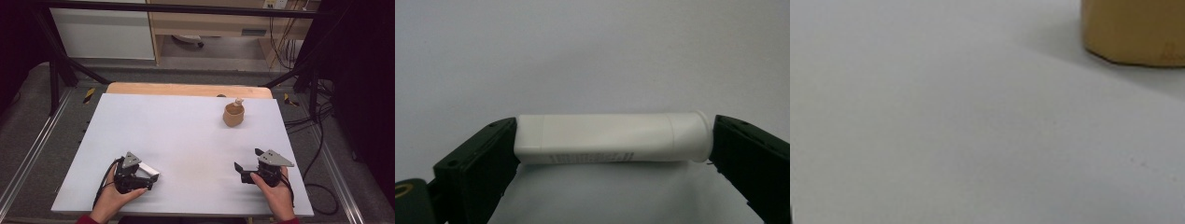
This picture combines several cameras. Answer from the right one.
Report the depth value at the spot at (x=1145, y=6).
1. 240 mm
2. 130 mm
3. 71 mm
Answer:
1. 240 mm
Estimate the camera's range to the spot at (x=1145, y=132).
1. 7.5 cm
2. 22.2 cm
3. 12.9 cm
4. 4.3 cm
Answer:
2. 22.2 cm
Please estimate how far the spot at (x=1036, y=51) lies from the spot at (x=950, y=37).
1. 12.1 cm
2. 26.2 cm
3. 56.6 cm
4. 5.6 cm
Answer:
4. 5.6 cm
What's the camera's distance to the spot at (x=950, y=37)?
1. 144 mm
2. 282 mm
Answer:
2. 282 mm
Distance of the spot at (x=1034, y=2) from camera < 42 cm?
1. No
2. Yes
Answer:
2. Yes
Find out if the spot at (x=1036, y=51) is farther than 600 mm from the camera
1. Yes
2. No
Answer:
2. No
